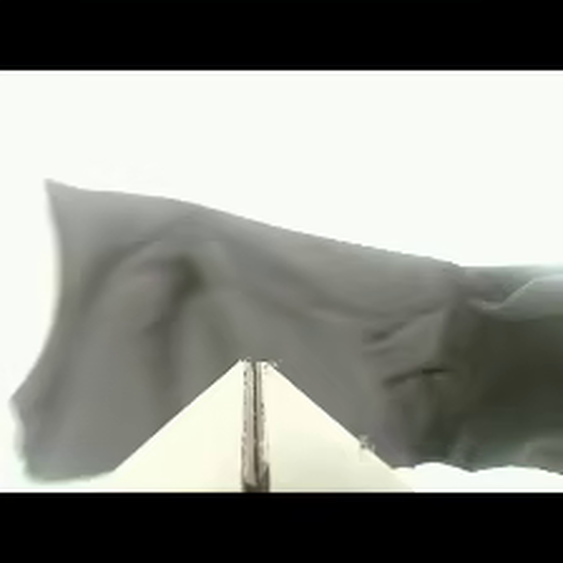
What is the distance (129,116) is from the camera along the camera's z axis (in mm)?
339

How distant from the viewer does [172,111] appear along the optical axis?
1.157ft

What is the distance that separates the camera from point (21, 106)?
0.307 meters

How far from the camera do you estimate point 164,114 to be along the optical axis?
0.350 metres

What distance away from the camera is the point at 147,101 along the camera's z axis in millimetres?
344

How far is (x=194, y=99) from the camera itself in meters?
0.360

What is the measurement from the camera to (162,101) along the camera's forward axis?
0.349m
